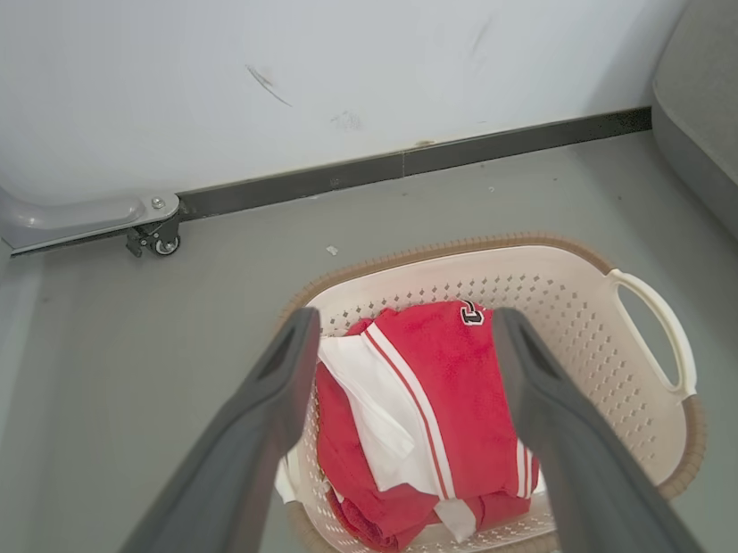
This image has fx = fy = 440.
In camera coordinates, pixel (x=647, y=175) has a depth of 24.2 inches.
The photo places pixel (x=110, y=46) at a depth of 17.4 inches.
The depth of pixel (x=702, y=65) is 17.5 inches.
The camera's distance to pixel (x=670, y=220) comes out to 22.2 inches.
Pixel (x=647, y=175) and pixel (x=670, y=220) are 3.6 inches apart.
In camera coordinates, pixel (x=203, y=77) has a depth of 19.1 inches.
